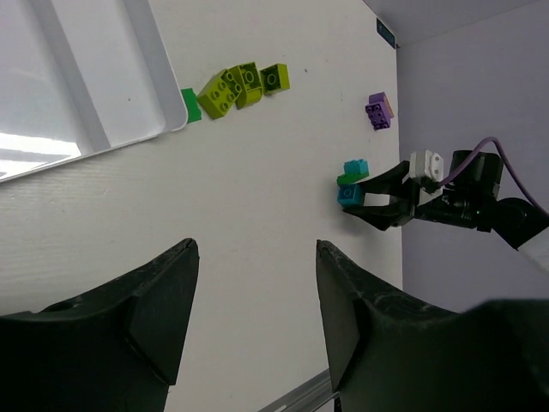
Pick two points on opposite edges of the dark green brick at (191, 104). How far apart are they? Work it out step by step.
Real size: about 3.2 cm
Opposite edges: (188, 88), (195, 121)
Size in pixels = sqrt((195 - 188)^2 + (121 - 88)^2) = 34 px
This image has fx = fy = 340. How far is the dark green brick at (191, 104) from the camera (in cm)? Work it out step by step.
Depth = focal length * real size / size in pixels = 340 * 3.2 / 34 = 32.0 cm
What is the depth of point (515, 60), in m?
0.72
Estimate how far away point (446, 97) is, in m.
0.81
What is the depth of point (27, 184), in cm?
25.1
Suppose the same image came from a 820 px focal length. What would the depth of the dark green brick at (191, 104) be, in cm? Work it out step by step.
Depth = focal length * real size / size in pixels = 820 * 3.2 / 34 = 77.2 cm
